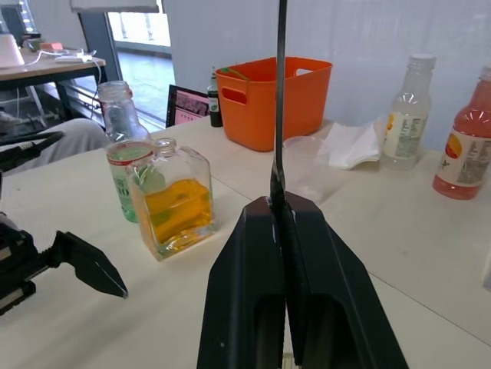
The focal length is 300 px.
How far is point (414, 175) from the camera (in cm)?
54.2
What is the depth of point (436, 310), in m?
0.31
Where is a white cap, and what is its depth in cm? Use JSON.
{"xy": [420, 61], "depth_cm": 45.7}
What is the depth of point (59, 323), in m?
0.31
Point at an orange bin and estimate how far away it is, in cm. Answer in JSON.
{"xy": [248, 95], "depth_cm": 55.5}
